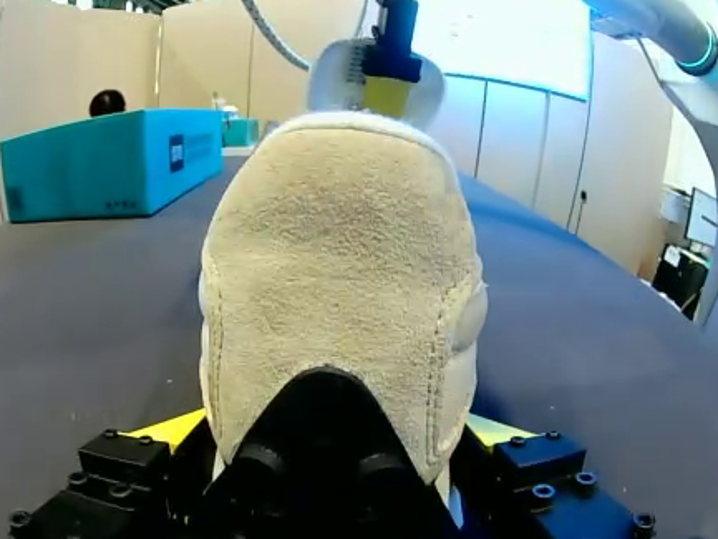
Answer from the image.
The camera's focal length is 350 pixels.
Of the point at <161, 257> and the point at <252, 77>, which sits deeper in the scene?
point at <252, 77>

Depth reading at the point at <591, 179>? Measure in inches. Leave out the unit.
79

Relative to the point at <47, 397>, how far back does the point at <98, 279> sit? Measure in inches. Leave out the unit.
5

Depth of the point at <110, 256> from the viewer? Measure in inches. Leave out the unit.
11

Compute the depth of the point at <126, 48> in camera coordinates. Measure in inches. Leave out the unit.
72

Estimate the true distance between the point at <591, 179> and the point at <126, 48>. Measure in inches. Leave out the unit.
139

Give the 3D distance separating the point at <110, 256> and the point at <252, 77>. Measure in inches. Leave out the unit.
93

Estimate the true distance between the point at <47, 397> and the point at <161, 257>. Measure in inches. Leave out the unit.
7

